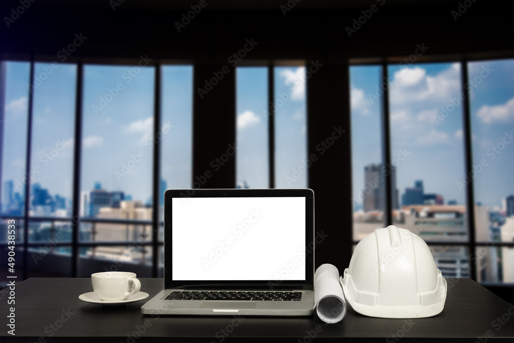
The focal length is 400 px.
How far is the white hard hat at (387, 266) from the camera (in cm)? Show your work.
Endpoints: (340, 281), (446, 281)
True size ≈ 26.7 cm
Size in pixels = 446 - 340 = 106 px
Distance from the camera = focal length × true size / size in pixels = 400 × 26.7 / 106 = 100.8 cm
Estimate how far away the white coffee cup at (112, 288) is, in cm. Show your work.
Endpoints: (92, 285), (140, 285)
True size ≈ 13.5 cm
Size in pixels = 140 - 92 = 48 px
Distance from the camera = focal length × true size / size in pixels = 400 × 13.5 / 48 = 112.5 cm
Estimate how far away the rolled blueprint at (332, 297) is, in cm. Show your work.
Endpoints: (329, 263), (330, 323)
True size ≈ 15.0 cm
Size in pixels = √((330 - 329)² + (323 - 263)²) = 60 px
Distance from the camera = focal length × true size / size in pixels = 400 × 15.0 / 60 = 100.0 cm
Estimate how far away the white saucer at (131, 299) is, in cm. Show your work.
Endpoints: (78, 297), (147, 297)
True size ≈ 19.4 cm
Size in pixels = 147 - 78 = 69 px
Distance from the camera = focal length × true size / size in pixels = 400 × 19.4 / 69 = 112.5 cm
